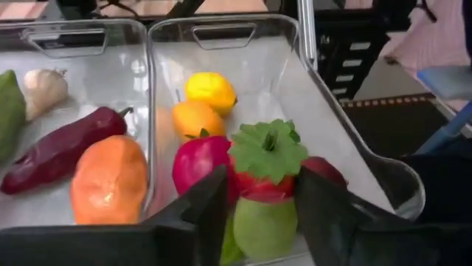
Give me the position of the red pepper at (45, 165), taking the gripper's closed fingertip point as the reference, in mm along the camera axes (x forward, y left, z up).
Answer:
(114, 193, -10)
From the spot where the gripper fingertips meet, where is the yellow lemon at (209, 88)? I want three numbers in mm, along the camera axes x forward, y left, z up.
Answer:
(168, 44, 74)
